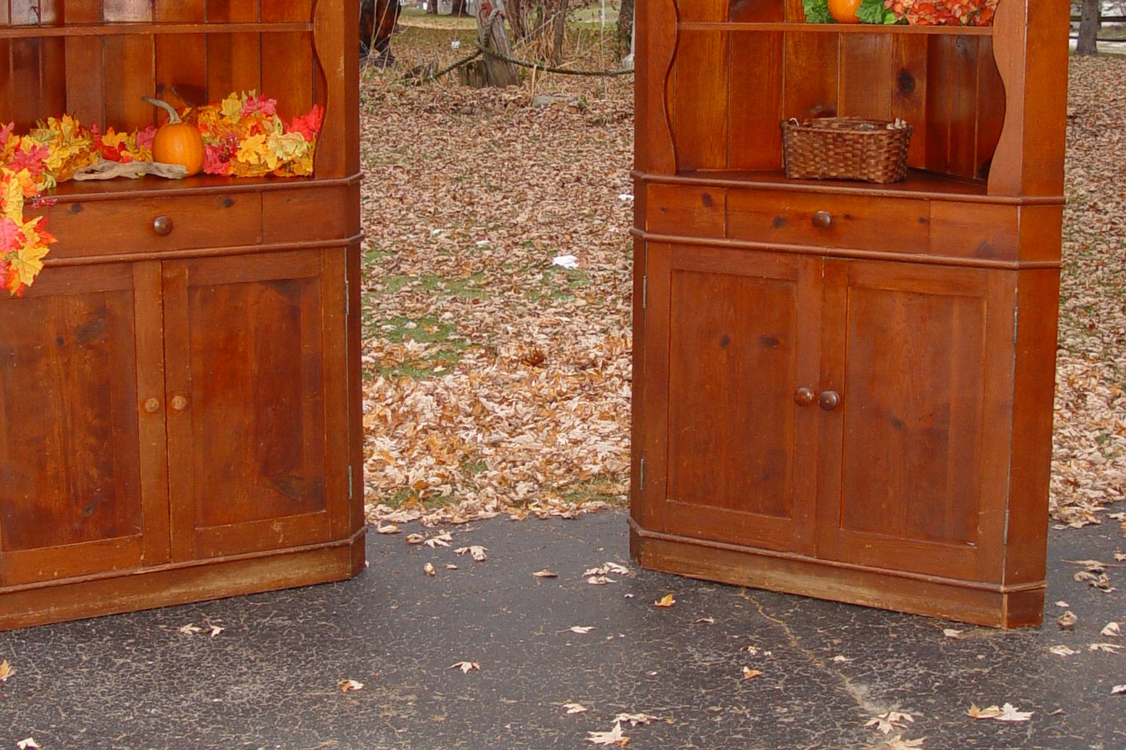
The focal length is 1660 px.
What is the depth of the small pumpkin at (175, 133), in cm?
529.7
